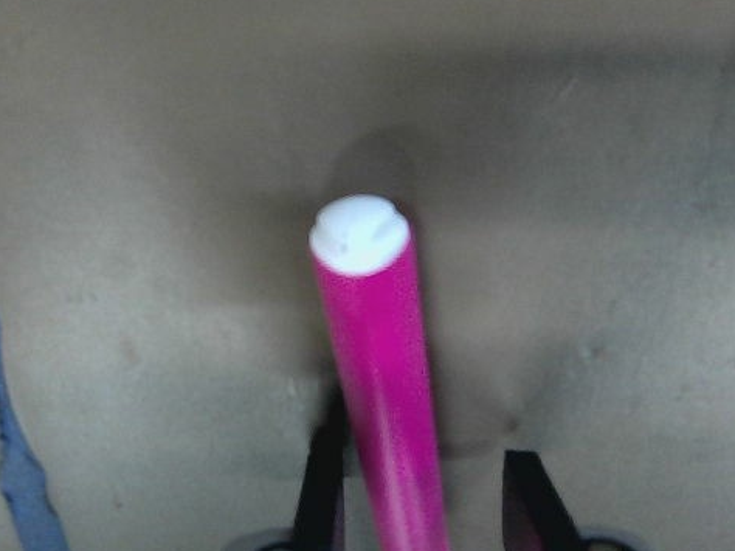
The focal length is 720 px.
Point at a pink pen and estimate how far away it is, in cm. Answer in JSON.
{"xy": [362, 246], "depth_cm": 10.5}
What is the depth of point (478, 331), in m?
0.13
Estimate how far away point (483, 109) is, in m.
0.11
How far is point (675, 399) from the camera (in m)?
0.15
